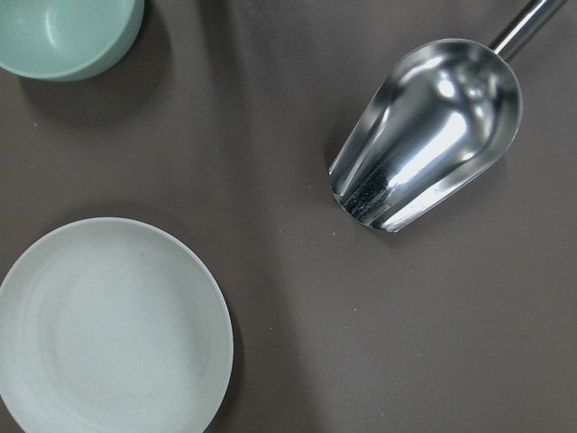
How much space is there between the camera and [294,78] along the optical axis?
1.103 ft

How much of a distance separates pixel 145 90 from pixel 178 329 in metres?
0.200

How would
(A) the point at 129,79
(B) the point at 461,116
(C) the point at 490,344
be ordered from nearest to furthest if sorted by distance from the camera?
(B) the point at 461,116
(C) the point at 490,344
(A) the point at 129,79

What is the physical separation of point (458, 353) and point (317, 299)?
11.7 cm

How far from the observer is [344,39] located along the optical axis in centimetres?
33.3

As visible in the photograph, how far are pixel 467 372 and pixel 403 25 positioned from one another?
277 mm

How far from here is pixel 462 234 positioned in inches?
12.84

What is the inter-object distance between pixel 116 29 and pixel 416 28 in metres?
0.242

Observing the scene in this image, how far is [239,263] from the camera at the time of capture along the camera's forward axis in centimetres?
34.1

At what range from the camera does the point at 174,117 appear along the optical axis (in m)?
0.345

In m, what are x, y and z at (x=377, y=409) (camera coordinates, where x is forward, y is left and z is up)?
(0.332, -0.070, -0.155)

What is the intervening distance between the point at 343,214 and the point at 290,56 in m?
0.134

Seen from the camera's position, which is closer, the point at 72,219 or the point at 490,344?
the point at 490,344

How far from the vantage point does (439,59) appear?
0.965 feet

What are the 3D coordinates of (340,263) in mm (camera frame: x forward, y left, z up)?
(334, -41, -39)

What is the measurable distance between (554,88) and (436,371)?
0.237 meters

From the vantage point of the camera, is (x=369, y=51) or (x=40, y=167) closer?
(x=369, y=51)

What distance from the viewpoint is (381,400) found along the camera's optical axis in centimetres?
33.2

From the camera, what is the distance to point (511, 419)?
32.3cm

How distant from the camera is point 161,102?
13.60 inches

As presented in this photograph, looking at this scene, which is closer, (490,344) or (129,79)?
(490,344)

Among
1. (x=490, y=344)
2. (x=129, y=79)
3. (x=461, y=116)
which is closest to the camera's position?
(x=461, y=116)

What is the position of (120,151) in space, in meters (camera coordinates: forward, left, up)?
(0.349, 0.142, 0.054)
